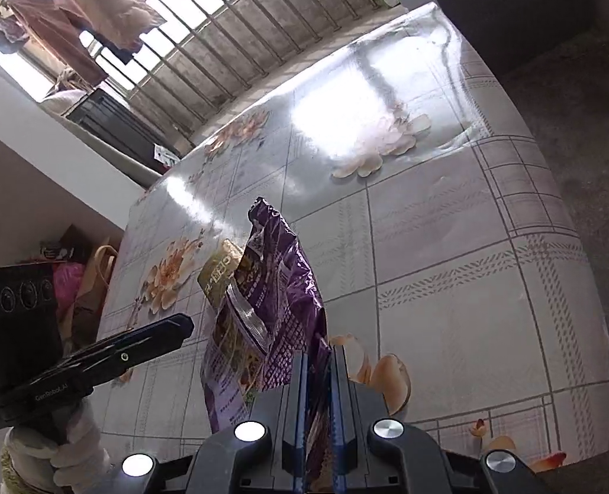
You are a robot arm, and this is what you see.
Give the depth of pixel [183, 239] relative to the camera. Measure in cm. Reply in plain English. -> Pixel [183, 239] has a depth from the camera of 48.9 cm.
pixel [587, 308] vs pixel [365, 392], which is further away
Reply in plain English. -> Of pixel [587, 308] and pixel [365, 392], the one sitting further away is pixel [587, 308].
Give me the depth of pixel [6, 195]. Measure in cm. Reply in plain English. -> The depth of pixel [6, 195] is 110.8 cm.
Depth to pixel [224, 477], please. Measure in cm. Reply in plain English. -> The range from the camera to pixel [224, 477] is 5.9 cm.
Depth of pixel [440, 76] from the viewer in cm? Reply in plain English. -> Pixel [440, 76] appears at a camera distance of 33.5 cm.
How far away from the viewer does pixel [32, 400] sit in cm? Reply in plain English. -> The picture puts pixel [32, 400] at a depth of 16.0 cm.
